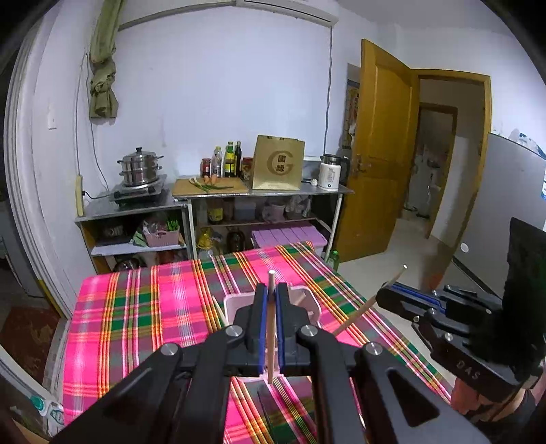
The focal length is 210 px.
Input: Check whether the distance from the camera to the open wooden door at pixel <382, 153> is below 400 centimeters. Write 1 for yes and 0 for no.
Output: 1
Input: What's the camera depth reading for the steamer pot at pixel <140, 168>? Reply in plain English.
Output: Roughly 102 centimeters.
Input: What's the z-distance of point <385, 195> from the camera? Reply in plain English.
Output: 168 centimeters or so.
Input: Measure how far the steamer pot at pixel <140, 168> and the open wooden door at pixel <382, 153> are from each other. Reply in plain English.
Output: Around 175 centimeters.
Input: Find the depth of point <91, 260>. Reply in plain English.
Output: Depth: 99 centimeters.
